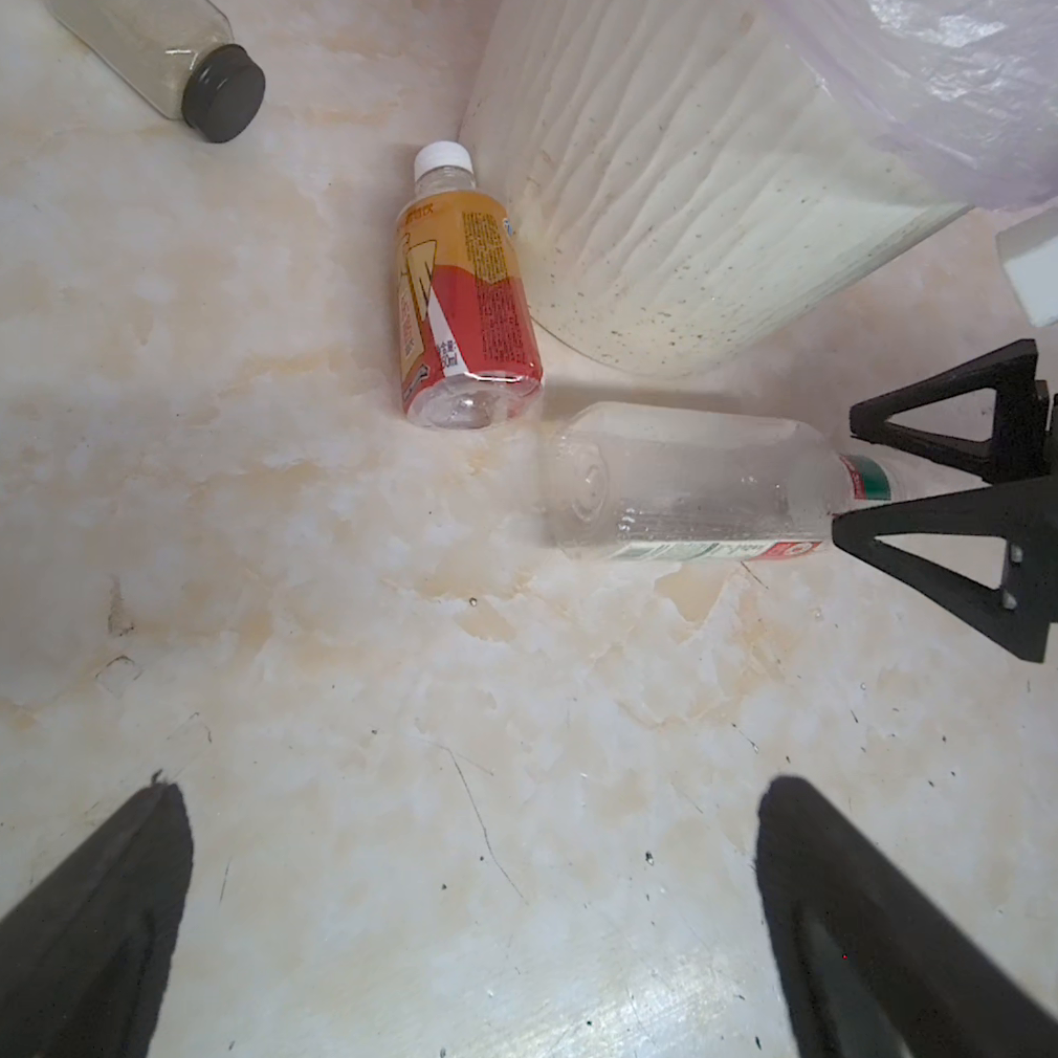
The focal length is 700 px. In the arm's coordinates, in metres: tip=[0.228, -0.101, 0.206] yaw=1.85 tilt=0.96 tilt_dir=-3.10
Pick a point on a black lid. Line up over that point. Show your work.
Black lid: pixel (228, 82)
Spot straight below the gripper: (301, 810)
Gap right in the image ≈ -0.066 m
Gap up in the image ≈ 0.285 m
Image right, in the arm's axes = (cos(yaw), sin(yaw)) = (cos(1.85), sin(1.85)) = (-0.276, 0.961)
Image up, in the arm's axes = (-sin(yaw), cos(yaw)) = (-0.961, -0.276)
Move = gap right · image right + gap up · image up = -0.066 · (-0.276, 0.961) + 0.285 · (-0.961, -0.276) = (-0.256, -0.142) m
New position = tip + move = (0.228, -0.101) + (-0.256, -0.142) = (-0.028, -0.243) m
Distance to move = √((-0.256)² + (-0.142)²) = 0.293 m
Lined up before the move (within 0.02 m)? 0.293 ≥ 0.02, so no
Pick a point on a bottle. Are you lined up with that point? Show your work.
Bottle: pixel (131, 7)
Spot straight below the gripper: (301, 810)
Gap right in the image ≈ -0.112 m
Gap up in the image ≈ 0.309 m
Image right, in the arm's axes = (cos(yaw), sin(yaw)) = (cos(1.85), sin(1.85)) = (-0.276, 0.961)
Image up, in the arm's axes = (-sin(yaw), cos(yaw)) = (-0.961, -0.276)
Move = gap right · image right + gap up · image up = -0.112 · (-0.276, 0.961) + 0.309 · (-0.961, -0.276) = (-0.266, -0.193) m
New position = tip + move = (0.228, -0.101) + (-0.266, -0.193) = (-0.038, -0.294) m
Distance to move = √((-0.266)² + (-0.193)²) = 0.329 m
Lined up (within 0.02 m)? 0.329 ≥ 0.02, so no
